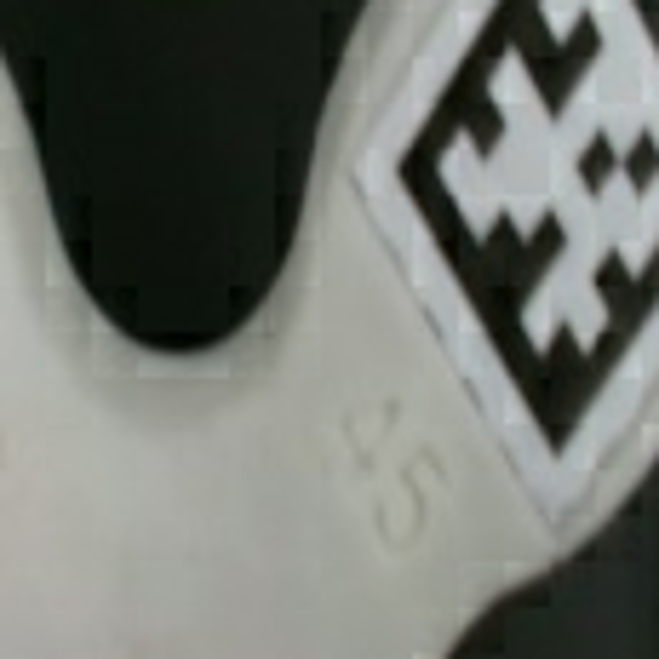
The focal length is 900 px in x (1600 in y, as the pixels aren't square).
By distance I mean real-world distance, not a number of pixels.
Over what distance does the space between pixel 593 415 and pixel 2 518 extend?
0.050m

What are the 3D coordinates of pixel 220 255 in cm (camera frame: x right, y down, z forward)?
(-1.5, -0.6, 12.6)

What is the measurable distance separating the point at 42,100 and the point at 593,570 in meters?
0.084

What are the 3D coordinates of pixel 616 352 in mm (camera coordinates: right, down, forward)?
(24, 1, 78)

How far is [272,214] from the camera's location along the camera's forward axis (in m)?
0.128

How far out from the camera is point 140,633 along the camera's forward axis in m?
0.078

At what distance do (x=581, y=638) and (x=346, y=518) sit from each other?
57 mm

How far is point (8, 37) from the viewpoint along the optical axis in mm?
128

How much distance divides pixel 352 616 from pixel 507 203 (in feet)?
0.078

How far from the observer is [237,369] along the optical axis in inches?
3.05

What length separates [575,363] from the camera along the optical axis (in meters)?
0.078

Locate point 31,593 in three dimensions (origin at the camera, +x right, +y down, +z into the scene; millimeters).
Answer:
(-26, 13, 76)

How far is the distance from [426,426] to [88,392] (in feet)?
0.094

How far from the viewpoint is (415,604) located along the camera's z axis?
0.262 feet

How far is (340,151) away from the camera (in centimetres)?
7.3

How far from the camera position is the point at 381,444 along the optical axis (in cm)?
7.7

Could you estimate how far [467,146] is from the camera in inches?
2.92
